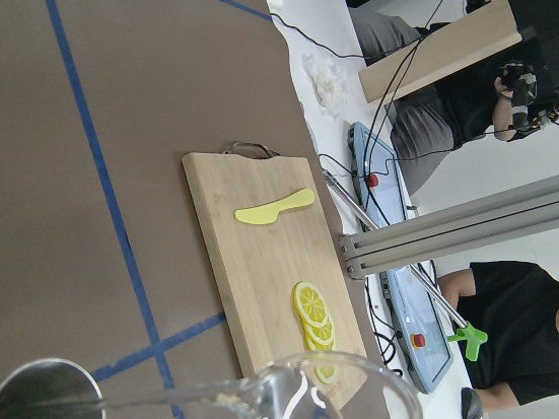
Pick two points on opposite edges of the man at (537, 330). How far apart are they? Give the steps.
True size: about 45.1 cm
Edge pixels: (517, 262), (557, 394)
Size in pixels = sqrt((557 - 517)^2 + (394 - 262)^2) = 138 px
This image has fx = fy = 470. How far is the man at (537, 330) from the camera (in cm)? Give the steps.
Depth = focal length * true size / size in pixels = 470 * 45.1 / 138 = 153.6 cm
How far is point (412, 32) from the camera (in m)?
1.539
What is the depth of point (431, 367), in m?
1.078
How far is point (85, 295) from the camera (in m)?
0.367
